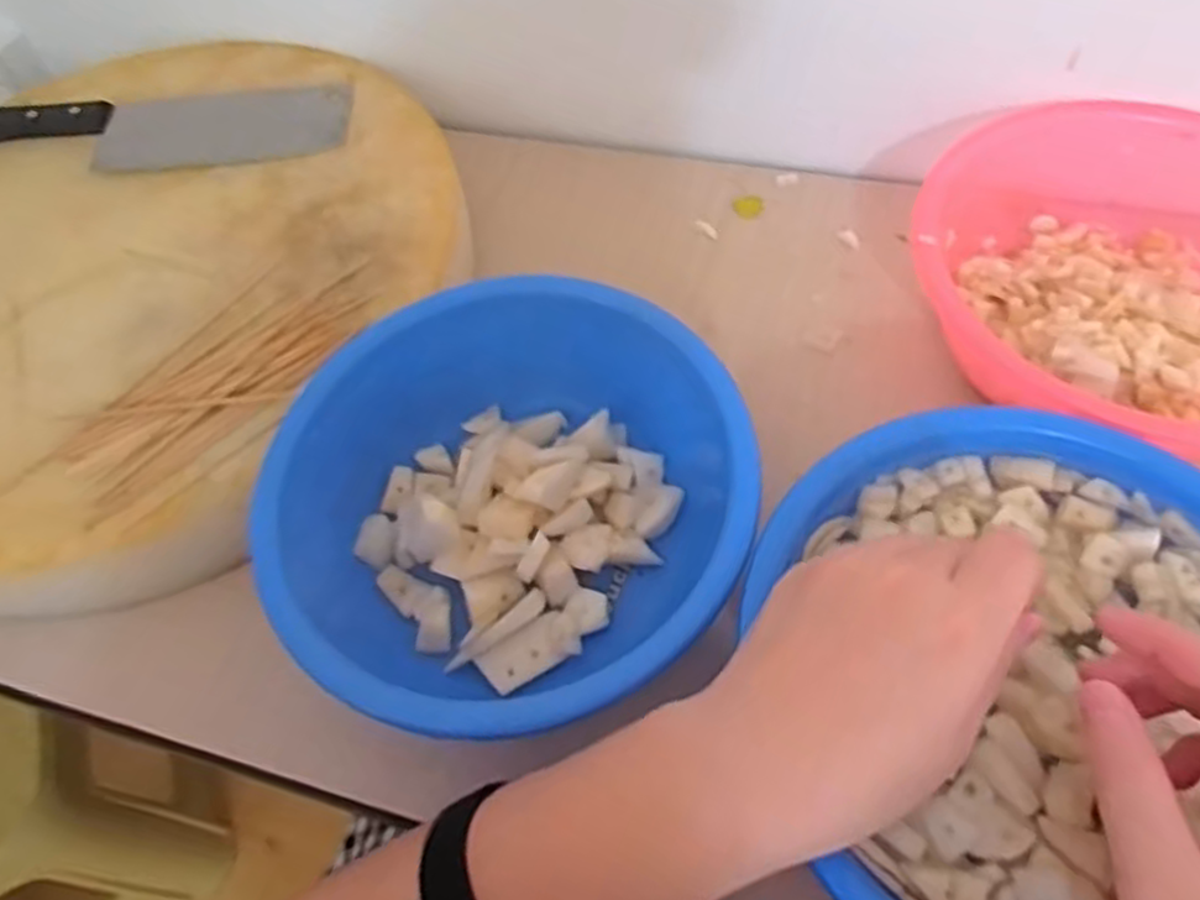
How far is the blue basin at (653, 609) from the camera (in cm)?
41.9
